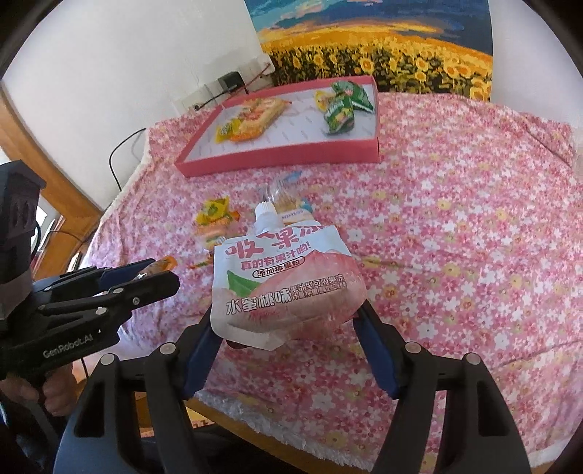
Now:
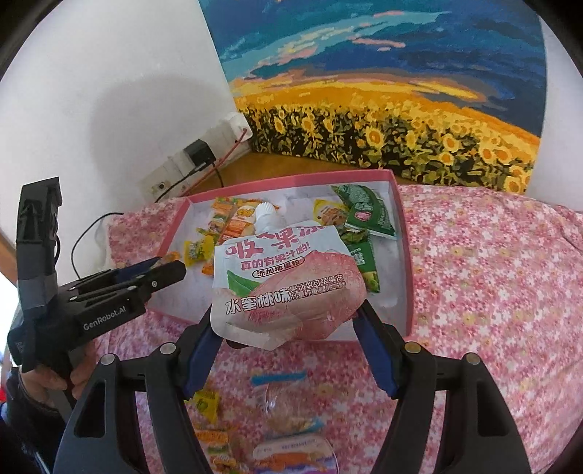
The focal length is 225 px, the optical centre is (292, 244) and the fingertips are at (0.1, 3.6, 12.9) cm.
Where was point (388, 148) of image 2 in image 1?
[377, 72]
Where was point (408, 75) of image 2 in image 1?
[385, 20]
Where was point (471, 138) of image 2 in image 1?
[436, 59]
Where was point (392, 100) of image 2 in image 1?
[377, 37]
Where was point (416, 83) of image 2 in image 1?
[391, 25]
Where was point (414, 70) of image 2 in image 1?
[390, 16]
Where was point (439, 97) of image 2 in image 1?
[409, 33]
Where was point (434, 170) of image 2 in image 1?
[413, 86]
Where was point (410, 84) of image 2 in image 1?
[387, 26]
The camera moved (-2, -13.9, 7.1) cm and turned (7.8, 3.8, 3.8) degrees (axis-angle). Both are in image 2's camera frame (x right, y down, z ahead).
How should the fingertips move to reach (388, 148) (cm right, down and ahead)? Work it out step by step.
Match in image 1: (377, 72)
Lens distortion: too large to triangulate
Depth by eye: about 26.2 cm
Right of the camera: about 12.9 cm
Down from the camera: about -12.9 cm
Offset = (right, down, depth) - fingertips = (12.9, -12.9, 26.2) - (0.1, 3.6, 12.9) = (12.8, -16.5, 13.3) cm
Between the fingers? no
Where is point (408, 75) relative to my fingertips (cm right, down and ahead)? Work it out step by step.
Match in image 1: (385, 20)
Lens distortion: too large to triangulate
Depth by eye: about 17.1 cm
Right of the camera: about 12.9 cm
Down from the camera: about -18.7 cm
Offset = (right, down, depth) - fingertips = (12.9, -18.7, 17.1) - (0.1, 3.6, 12.9) = (12.8, -22.3, 4.2) cm
Between the fingers? no
